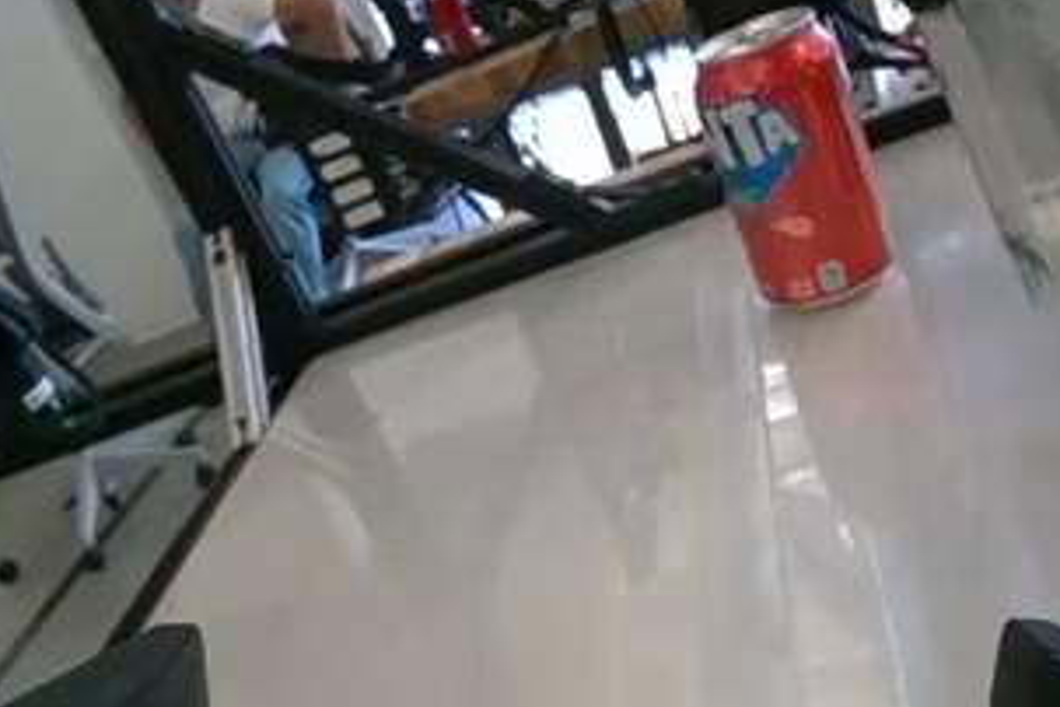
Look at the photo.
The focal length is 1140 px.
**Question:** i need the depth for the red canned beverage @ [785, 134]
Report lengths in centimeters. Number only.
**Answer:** 50.2

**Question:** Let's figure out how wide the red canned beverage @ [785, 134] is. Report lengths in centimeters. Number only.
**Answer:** 6.3

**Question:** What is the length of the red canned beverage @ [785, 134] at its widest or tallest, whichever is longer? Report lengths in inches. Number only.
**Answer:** 5.2

